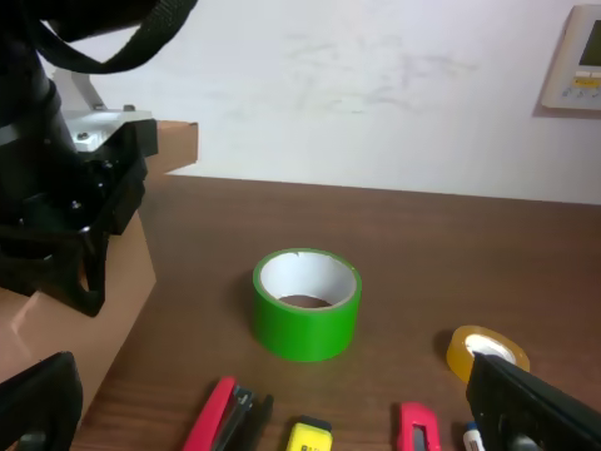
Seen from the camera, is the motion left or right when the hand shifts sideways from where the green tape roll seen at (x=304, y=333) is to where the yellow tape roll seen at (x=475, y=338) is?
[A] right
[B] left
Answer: [A]
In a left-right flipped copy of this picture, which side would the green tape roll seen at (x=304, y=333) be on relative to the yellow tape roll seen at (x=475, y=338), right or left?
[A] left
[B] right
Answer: [B]
